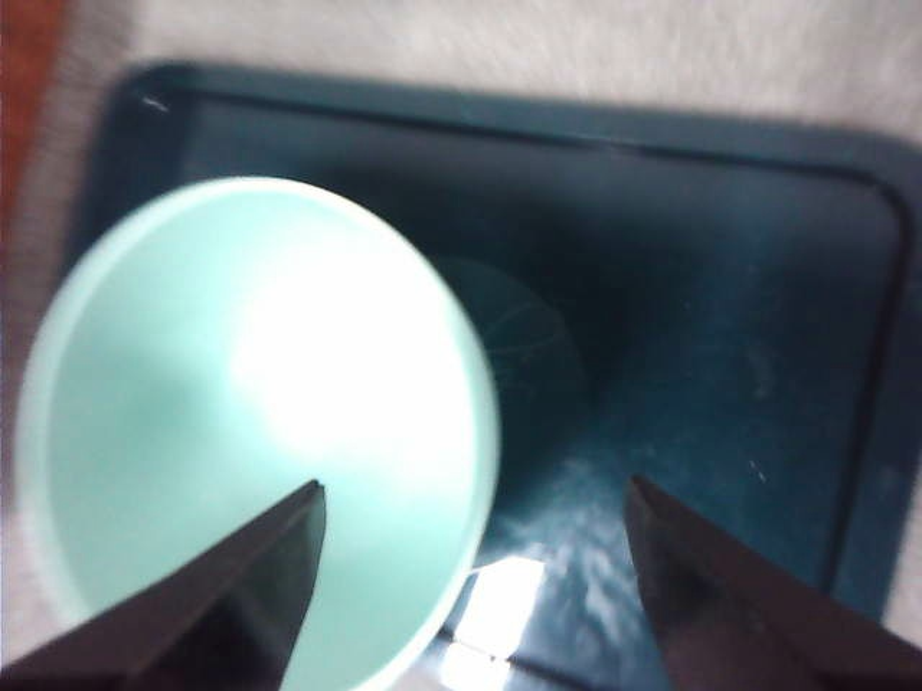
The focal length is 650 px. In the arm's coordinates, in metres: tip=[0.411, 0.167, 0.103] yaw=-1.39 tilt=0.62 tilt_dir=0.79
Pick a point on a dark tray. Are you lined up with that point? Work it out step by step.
Dark tray: at (689, 294)
Going straight down, the gripper lands at: (496, 494)
Offset right in the picture ≈ 0.036 m
Offset up in the picture ≈ 0.048 m
Picture right, in the arm's axes = (cos(yaw), sin(yaw)) = (cos(-1.39), sin(-1.39)) = (0.180, -0.984)
Picture up, in the arm's axes = (-sin(yaw), cos(yaw)) = (0.984, 0.180)
Move = offset right * picture right + offset up * picture up = 0.036 * (0.180, -0.984) + 0.048 * (0.984, 0.180) = (0.054, -0.027) m
New position = tip + move = (0.411, 0.167) + (0.054, -0.027) = (0.465, 0.140) m
Distance to move = sqrt(0.054^2 + (-0.027)^2) = 0.060 m
Lined up (within 0.02 m)? 0.060 >= 0.02, so no
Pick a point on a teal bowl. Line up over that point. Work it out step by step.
Teal bowl: at (251, 341)
Going straight down, the gripper lands at: (496, 494)
Offset right in the picture ≈ -0.085 m
Offset up in the picture ≈ 0.037 m
Picture right, in the arm's axes = (cos(yaw), sin(yaw)) = (cos(-1.39), sin(-1.39)) = (0.180, -0.984)
Picture up, in the arm's axes = (-sin(yaw), cos(yaw)) = (0.984, 0.180)
Move = offset right * picture right + offset up * picture up = -0.085 * (0.180, -0.984) + 0.037 * (0.984, 0.180) = (0.021, 0.090) m
New position = tip + move = (0.411, 0.167) + (0.021, 0.090) = (0.432, 0.257) m
Distance to move = sqrt(0.021^2 + 0.090^2) = 0.092 m
Lined up already (within 0.02 m)? 0.092 >= 0.02, so no
